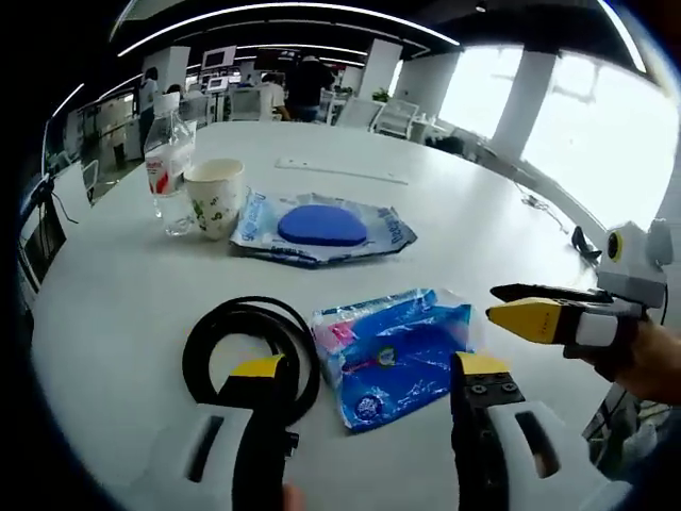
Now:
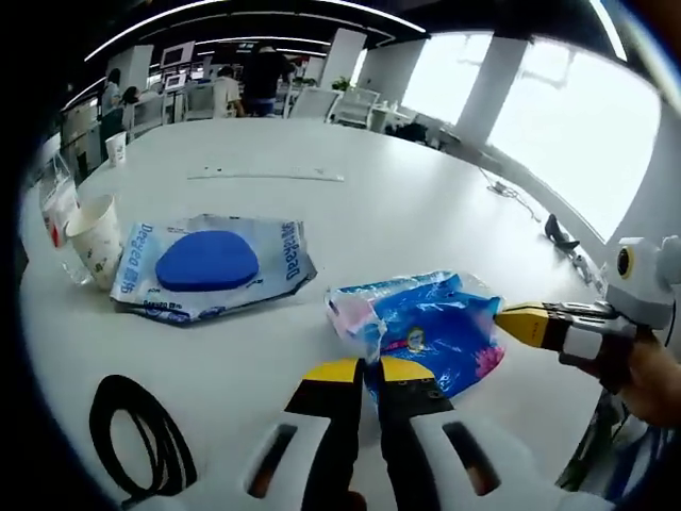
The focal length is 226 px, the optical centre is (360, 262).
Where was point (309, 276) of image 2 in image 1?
[410, 240]
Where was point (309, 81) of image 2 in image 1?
[346, 90]
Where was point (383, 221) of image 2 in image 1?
[445, 216]
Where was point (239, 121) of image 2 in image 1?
[301, 125]
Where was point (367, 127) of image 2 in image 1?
[407, 138]
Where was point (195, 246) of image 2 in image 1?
[310, 214]
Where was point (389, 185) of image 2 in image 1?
[444, 191]
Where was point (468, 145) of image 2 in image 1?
[503, 159]
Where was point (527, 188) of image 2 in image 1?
[556, 202]
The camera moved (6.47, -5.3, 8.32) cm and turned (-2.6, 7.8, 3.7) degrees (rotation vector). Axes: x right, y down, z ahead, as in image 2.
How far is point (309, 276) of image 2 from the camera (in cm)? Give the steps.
In image 1: (410, 240)
Lens distortion: small
Without the rotation = (410, 240) rotated by (2.6, -7.8, -3.7) degrees = (377, 228)
Disparity in x = 377 - 309 = 68 px
Pixels from centre = 377 - 360 = 17 px
Depth = (focal length · move right - pixels from centre · move ahead) / disparity = (226 · 6.47 - 17 · 8.32) / 68 = (1462.22 - 141.44) / 68 = 1320.78 / 68 = 19.4 cm
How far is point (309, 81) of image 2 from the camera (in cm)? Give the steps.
In image 1: (346, 90)
Lens distortion: too large to triangulate
Depth ≈ 342.4 cm
